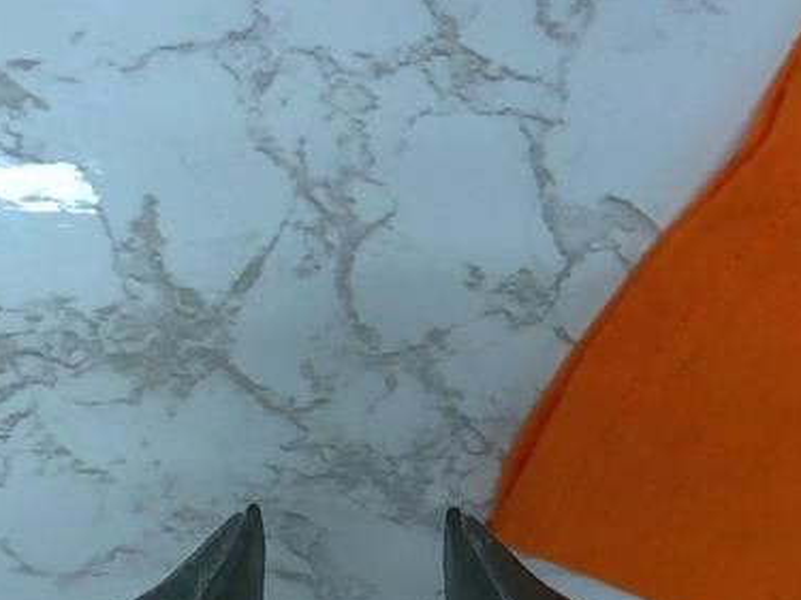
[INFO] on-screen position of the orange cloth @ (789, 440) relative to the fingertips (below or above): above
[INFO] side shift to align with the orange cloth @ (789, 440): right: 3.4 inches
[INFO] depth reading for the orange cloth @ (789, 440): 6.4 inches
